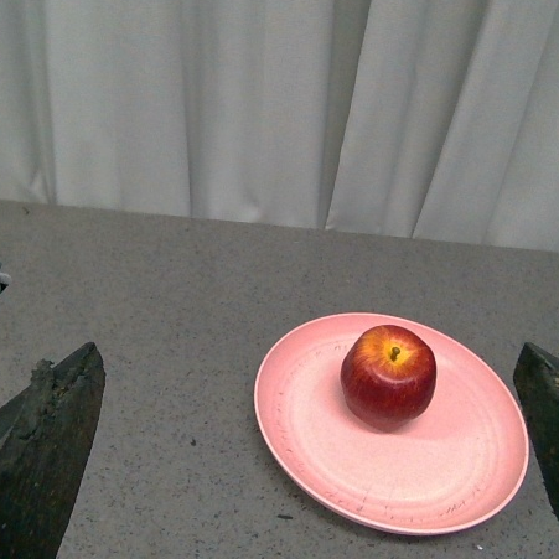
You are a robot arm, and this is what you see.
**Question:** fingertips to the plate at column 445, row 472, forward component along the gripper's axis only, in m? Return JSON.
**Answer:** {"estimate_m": 0.181}

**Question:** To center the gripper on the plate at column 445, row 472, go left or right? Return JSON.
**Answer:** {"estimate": "right"}

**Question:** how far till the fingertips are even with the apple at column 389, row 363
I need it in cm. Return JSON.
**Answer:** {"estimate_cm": 22.8}

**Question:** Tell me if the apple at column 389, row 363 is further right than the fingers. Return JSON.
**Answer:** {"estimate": true}

